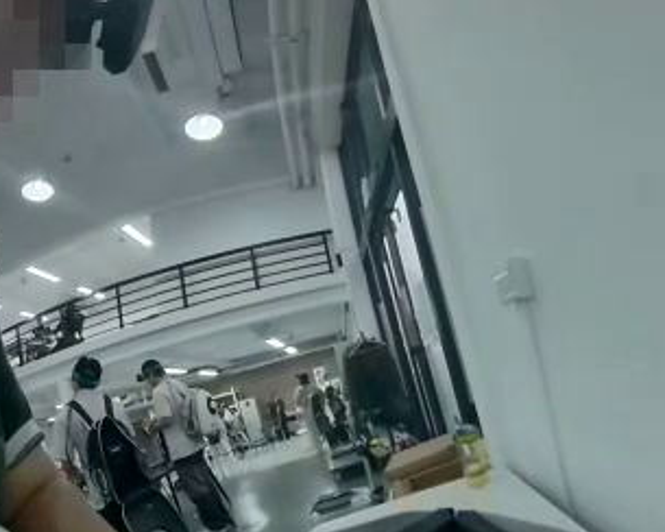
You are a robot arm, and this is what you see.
how far away is the point at 509,295 from the point at 168,517
In feet, please.
=> 12.6
What's the straight distance from the point at 369,97 over to the point at 306,395? In feet, please.
=> 12.6
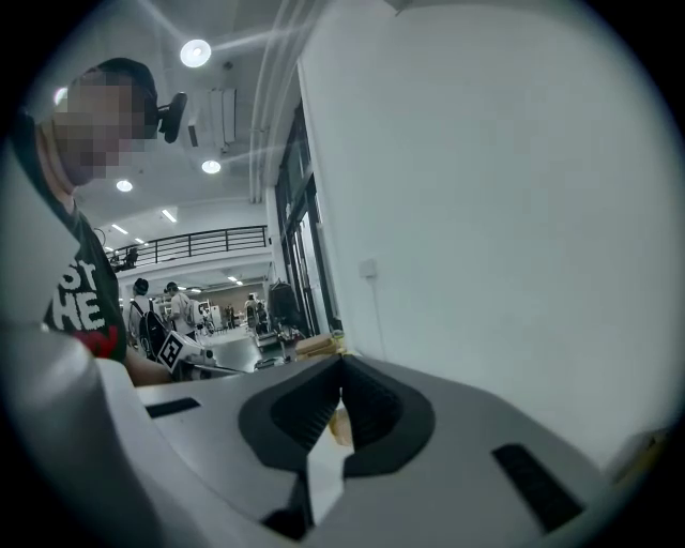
how far away is the point at 209,162 from the point at 447,324
In feet, please.
=> 17.9
What's the straight distance from the point at 349,238 over to the point at 448,185? In feet, please.
=> 1.9
